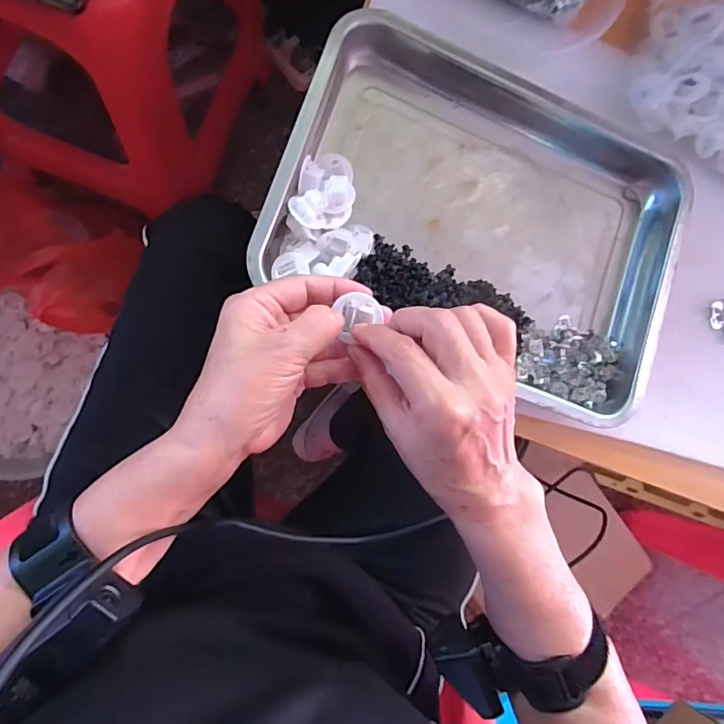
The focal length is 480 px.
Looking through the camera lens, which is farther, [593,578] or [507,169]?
[593,578]

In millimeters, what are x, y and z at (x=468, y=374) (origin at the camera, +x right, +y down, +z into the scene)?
(58, 7, 272)

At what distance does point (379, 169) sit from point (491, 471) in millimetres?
287

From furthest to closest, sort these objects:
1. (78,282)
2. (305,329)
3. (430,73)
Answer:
(78,282) > (430,73) > (305,329)

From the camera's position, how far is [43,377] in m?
0.816

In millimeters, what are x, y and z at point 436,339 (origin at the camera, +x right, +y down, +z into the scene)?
(42, -13, 278)

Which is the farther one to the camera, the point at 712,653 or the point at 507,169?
the point at 712,653

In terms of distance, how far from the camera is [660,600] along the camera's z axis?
3.528 feet

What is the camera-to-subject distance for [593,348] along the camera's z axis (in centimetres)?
47.8

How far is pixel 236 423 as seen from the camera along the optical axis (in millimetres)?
262

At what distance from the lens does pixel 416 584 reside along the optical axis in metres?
0.438

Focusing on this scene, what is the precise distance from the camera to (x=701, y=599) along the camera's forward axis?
1.076 metres

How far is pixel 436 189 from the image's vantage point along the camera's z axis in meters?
0.453

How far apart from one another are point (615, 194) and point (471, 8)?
9.31 inches

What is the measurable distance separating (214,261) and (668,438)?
480 mm

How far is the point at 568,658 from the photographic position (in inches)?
12.65

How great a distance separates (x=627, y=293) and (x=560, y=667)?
0.341 meters

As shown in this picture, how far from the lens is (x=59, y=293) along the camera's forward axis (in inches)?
26.19

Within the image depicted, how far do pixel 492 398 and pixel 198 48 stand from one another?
1.044 meters

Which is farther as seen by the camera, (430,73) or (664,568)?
(664,568)

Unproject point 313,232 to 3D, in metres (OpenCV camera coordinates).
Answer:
(-0.043, -0.111, 0.408)

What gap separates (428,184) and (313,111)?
12.6 cm

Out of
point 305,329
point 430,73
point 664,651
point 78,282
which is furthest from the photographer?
point 664,651
